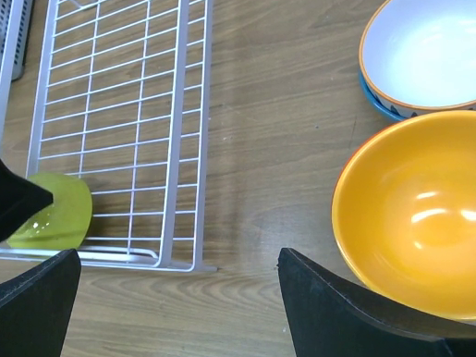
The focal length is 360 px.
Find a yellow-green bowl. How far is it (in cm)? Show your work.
Position in the image: (58, 227)
Opposite edges: (43, 248), (67, 176)
Size in the image = sqrt((67 - 43)^2 + (248 - 176)^2) = 76 px
Physical size: about 8.5 cm
Depth = focal length * physical size / size in the image = 360 * 8.5 / 76 = 40.3 cm
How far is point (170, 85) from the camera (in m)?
0.449
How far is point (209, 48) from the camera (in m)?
0.369
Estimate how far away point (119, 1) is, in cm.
52.8
